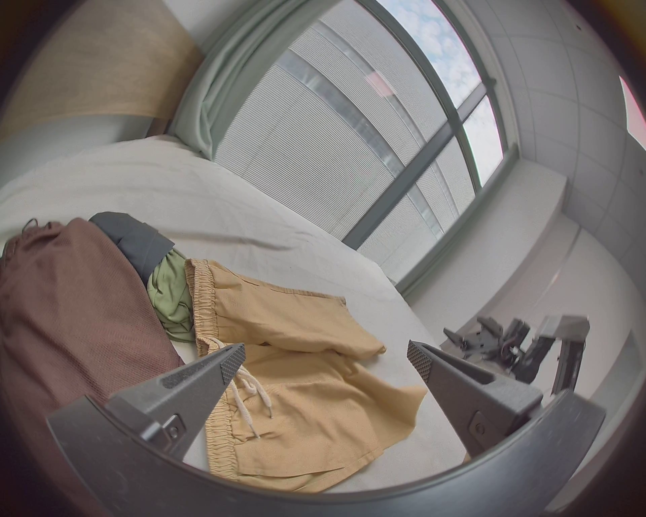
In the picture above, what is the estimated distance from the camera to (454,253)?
5.833 feet

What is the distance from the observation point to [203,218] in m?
0.397

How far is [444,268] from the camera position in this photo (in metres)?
1.817

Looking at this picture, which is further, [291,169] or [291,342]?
[291,169]

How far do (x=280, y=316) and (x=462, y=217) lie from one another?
2281 millimetres

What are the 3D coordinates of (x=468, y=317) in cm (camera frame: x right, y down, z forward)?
(156.9, 62.5, 148.4)

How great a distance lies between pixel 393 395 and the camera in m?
0.290

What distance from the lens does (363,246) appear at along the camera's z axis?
1599 millimetres

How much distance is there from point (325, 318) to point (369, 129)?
1324 millimetres

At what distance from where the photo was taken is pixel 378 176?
1343mm

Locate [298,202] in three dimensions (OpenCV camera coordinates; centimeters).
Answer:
(-17.2, -41.7, 123.3)

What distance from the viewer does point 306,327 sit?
28.5cm

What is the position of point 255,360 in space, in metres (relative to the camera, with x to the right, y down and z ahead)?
(-0.098, 0.149, 0.225)

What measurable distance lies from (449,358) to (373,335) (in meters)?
0.527

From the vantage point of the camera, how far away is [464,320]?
1.500 metres

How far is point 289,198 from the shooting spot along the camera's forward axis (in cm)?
119.4

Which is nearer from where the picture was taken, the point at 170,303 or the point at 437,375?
the point at 437,375

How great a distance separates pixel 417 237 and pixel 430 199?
1.451 ft

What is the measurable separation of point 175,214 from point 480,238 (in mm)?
2529

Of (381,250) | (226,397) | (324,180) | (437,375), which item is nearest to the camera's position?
(437,375)

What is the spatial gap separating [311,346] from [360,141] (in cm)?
134.5

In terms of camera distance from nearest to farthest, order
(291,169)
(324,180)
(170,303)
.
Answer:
(170,303), (291,169), (324,180)

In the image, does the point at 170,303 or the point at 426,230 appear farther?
the point at 426,230
